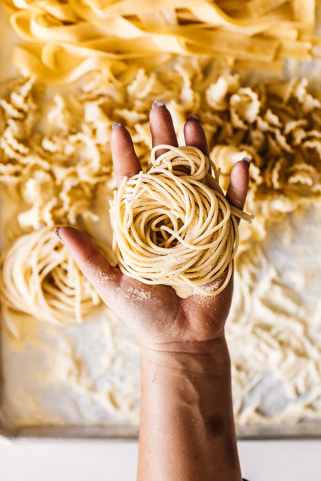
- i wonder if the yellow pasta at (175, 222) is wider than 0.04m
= yes
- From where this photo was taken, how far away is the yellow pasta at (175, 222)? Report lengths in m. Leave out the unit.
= 0.412
